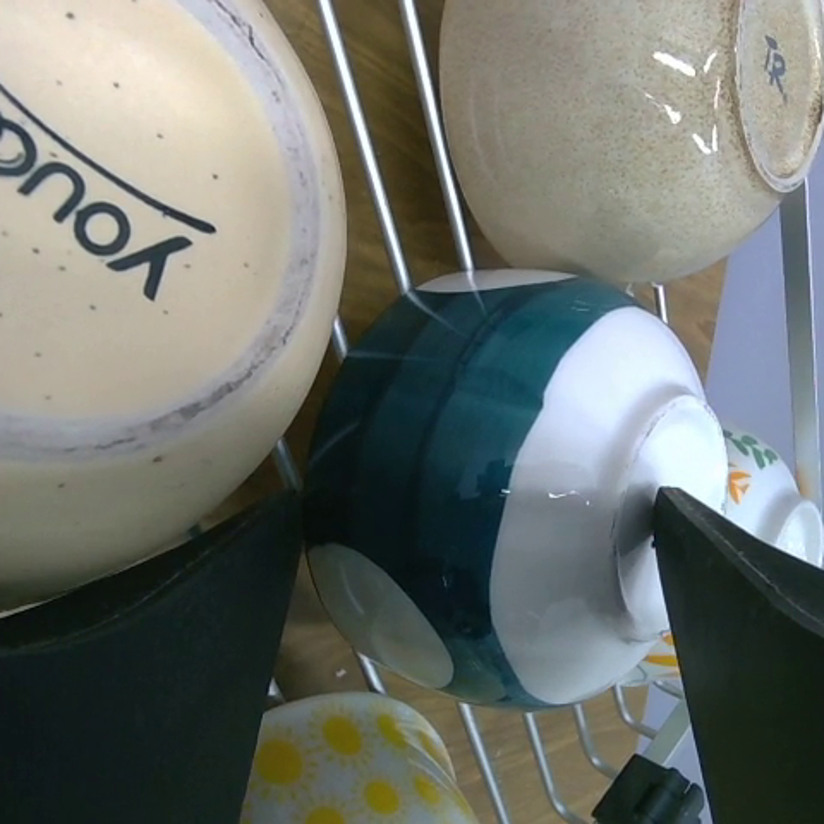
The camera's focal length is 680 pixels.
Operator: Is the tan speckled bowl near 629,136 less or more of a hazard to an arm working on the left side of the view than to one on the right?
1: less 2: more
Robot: 1
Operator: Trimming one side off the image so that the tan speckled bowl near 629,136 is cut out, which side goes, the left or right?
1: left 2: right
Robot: 2
